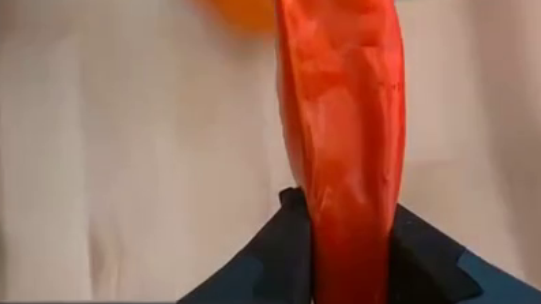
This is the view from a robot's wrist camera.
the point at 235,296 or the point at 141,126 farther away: point at 141,126
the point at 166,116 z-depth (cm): 22.8
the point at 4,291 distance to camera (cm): 23.0
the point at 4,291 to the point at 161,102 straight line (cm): 12.0
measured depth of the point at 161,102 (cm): 22.8
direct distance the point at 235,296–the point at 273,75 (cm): 17.5
